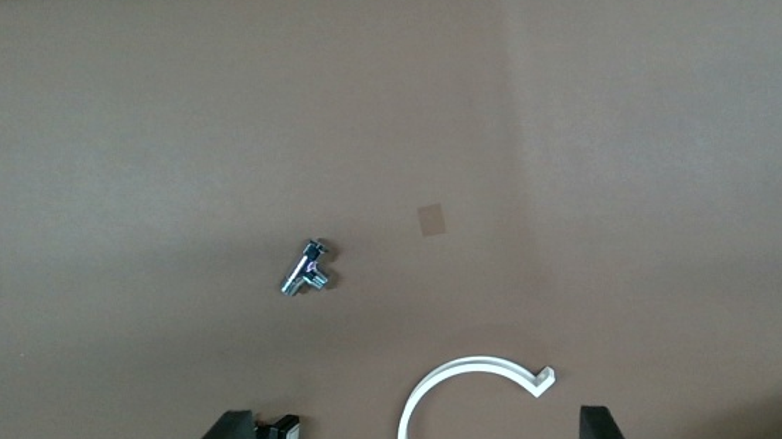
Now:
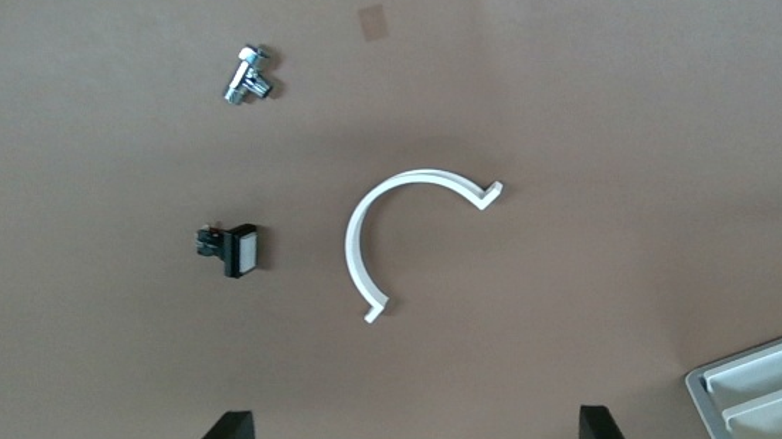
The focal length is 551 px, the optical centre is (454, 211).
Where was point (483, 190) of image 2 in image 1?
[535, 376]
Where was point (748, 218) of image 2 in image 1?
out of view
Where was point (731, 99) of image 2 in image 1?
[758, 286]
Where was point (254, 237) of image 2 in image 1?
[297, 429]
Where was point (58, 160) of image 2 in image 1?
[91, 352]
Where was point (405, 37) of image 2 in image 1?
[461, 233]
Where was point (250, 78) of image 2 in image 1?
[308, 271]
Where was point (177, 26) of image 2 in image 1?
[238, 221]
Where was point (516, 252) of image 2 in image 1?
[567, 436]
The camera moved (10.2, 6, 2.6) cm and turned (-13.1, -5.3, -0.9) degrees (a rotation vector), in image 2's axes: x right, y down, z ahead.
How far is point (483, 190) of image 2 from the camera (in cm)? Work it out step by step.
Match in image 1: (535, 376)
Lens distortion: small
With the camera's turn undone = (535, 376) rotated by (13.1, 5.3, 0.9) degrees = (582, 249)
Disparity in x = 582 - 483 = 99 px
Pixels from centre = 582 - 454 = 128 px
Depth = (focal length · move right - pixels from centre · move ahead) / disparity = (551 · 10.2 - 128 · 2.6) / 99 = (5620.2 - 332.8) / 99 = 5287.4 / 99 = 53.4 cm
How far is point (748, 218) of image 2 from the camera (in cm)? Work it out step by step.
Match in image 1: out of view, so can't triangulate
Depth ≈ 52.0 cm
